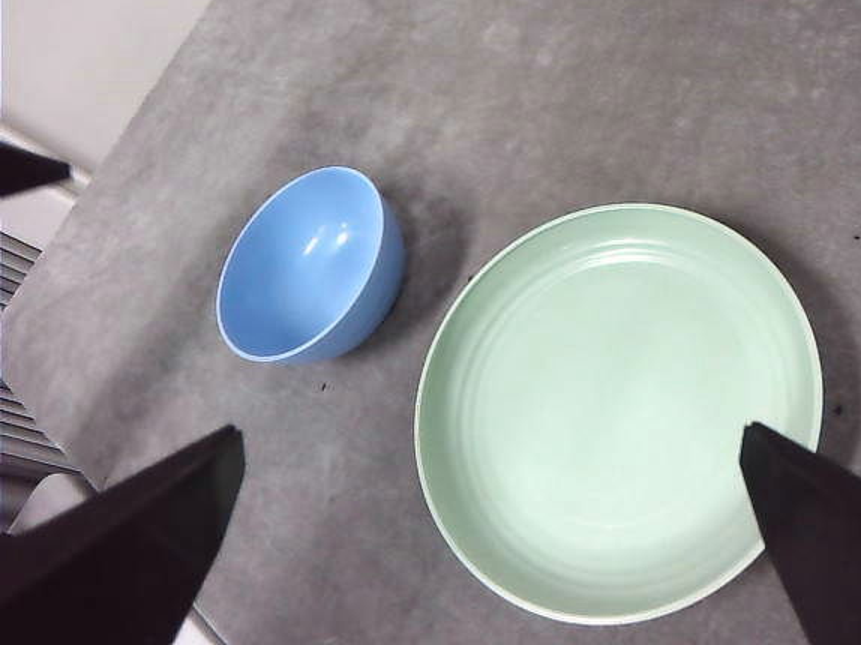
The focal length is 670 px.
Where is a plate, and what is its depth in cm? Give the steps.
Pixel: (618, 408)
Edges: (513, 604), (716, 221)
Size in pixels = √((716 - 513)² + (604 - 221)²) = 433 px
Physical size ≈ 19.7 cm
Distance from the camera = focal length · physical size / size in pixels = 670 · 19.7 / 433 = 30.5 cm
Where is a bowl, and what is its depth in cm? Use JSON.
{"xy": [308, 266], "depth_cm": 48.9}
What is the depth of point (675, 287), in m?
0.341
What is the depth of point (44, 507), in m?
0.549
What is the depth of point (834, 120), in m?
0.343
